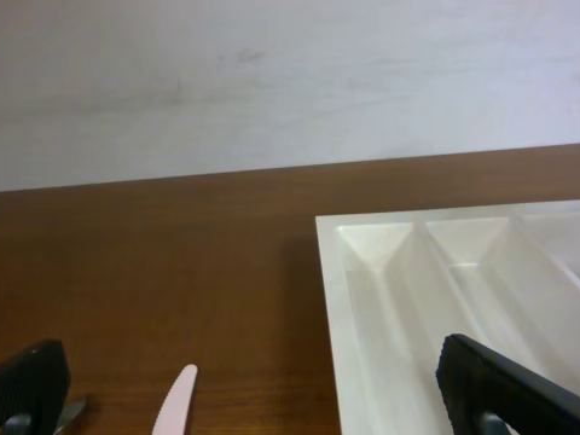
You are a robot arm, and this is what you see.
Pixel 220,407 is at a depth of twenty-seven centimetres.
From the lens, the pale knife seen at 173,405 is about twenty-six centimetres away.
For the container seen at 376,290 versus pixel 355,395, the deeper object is the container seen at 376,290.
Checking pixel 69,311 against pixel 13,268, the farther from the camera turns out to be pixel 13,268.
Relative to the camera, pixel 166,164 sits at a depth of sixty-one centimetres.
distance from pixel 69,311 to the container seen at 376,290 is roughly twenty-nine centimetres
